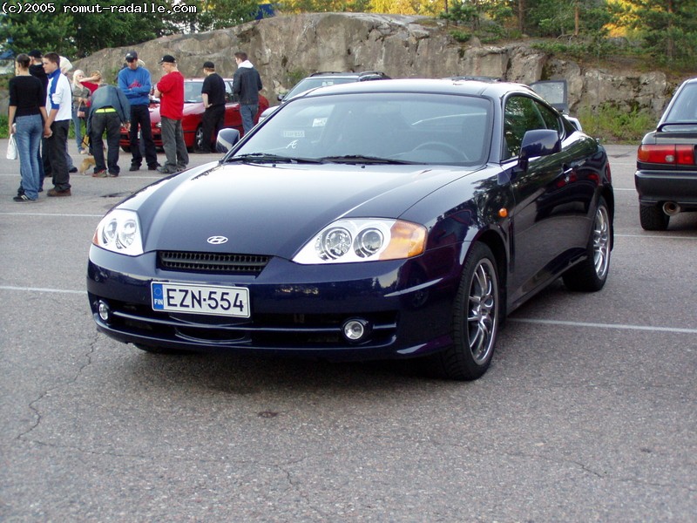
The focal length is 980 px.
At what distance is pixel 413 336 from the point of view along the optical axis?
14.0 ft

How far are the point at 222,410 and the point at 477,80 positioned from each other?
3.22 meters

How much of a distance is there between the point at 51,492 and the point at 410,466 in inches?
50.2

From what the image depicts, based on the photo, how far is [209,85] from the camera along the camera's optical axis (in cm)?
1797

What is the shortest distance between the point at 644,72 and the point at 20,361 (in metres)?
22.8

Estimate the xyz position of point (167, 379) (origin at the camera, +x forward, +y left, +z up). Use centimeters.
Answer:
(473, 88, -57)

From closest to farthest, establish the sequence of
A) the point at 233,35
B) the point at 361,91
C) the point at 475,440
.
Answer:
the point at 475,440 < the point at 361,91 < the point at 233,35

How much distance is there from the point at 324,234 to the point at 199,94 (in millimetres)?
17292

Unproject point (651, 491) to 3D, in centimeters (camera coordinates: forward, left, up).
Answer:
(338, -105, -79)

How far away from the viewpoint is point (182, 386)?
461 centimetres

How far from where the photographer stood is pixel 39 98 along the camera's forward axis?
1191 centimetres

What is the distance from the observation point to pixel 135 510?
10.6 feet

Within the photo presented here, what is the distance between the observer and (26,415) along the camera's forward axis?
4.21m

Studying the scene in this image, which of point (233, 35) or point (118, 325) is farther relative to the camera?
point (233, 35)

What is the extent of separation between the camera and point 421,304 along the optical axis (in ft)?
14.0

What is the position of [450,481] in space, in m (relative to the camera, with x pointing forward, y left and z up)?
(3.47, -0.36, -0.78)

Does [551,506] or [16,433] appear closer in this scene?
[551,506]

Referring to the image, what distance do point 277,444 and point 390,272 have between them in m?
0.88

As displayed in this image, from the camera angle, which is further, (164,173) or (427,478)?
(164,173)

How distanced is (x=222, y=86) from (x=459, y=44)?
11715 millimetres

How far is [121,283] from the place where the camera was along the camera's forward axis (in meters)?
4.43

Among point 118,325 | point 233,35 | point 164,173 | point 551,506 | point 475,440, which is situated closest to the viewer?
point 551,506

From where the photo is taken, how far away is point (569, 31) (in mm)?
27219
